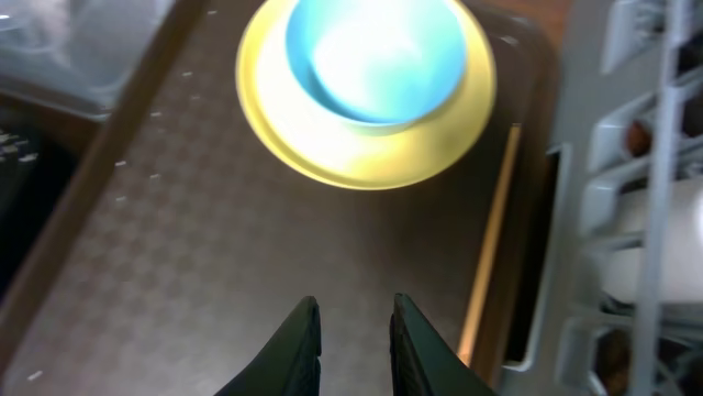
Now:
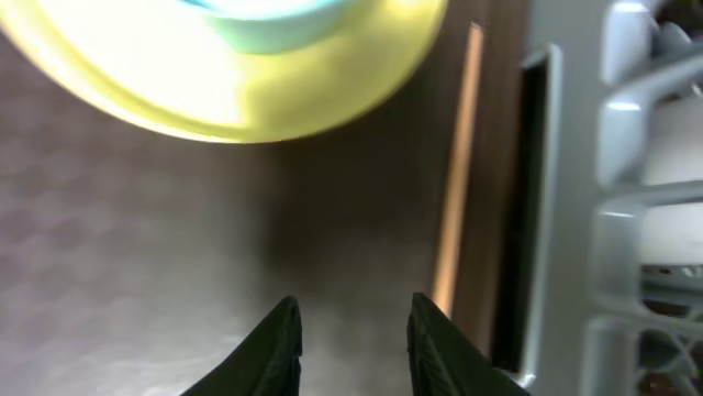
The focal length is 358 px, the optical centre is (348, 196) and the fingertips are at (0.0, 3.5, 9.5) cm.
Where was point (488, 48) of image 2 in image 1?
[524, 140]
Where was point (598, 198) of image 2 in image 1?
[579, 244]
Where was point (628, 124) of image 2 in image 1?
[602, 198]
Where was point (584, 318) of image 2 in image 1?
[564, 320]
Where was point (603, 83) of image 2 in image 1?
[588, 171]
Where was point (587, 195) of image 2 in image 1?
[573, 242]
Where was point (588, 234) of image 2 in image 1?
[572, 267]
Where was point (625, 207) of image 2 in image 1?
[595, 250]
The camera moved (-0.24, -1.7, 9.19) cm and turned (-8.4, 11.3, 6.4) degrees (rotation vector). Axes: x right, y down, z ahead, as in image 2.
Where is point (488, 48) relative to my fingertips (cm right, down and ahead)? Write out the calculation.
In image 1: (524, 140)
Lens distortion: small
Without the rotation = (524, 140) rotated by (8.4, -11.3, -6.4) degrees = (438, 76)
Disparity in x = 438 - 488 = -50 px
Pixels from centre = 438 - 348 = 90 px
Depth = (focal length × move right - pixels from centre × move ahead) / disparity = (358 × (-0.24) - 90 × 9.19) / (-50) = (-85.92 - 827.1) / (-50) = -913.02 / (-50) = 18.3 cm
Right of the camera = (x - centre x) × depth / focal length = (488 - 348) × 18.3 / 358 = 7.2 cm
Down from the camera = (y - centre y) × depth / focal length = (48 - 196) × 18.3 / 358 = -7.6 cm
From the fingertips = (right, down, depth) - fingertips = (7.2, -7.6, 18.3) - (0.0, 3.5, 9.5) = (7.2, -11.1, 8.8) cm
Is that point where the fingertips would close? no
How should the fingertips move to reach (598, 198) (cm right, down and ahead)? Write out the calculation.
In image 1: (579, 244)
Lens distortion: small
Without the rotation = (579, 244) rotated by (8.4, -11.3, -6.4) degrees = (489, 169)
Disparity in x = 489 - 598 = -109 px
Pixels from centre = 489 - 348 = 141 px
Depth = (focal length × move right - pixels from centre × move ahead) / disparity = (358 × (-0.24) - 141 × 9.19) / (-109) = (-85.92 - 1295.79) / (-109) = -1381.71 / (-109) = 12.7 cm
Right of the camera ≈ 9.0 cm
Down from the camera ≈ 0.1 cm
From the fingertips = (right, down, depth) - fingertips = (9.0, 0.1, 12.7) - (0.0, 3.5, 9.5) = (9.0, -3.4, 3.2) cm
Is that point where the fingertips would close? no
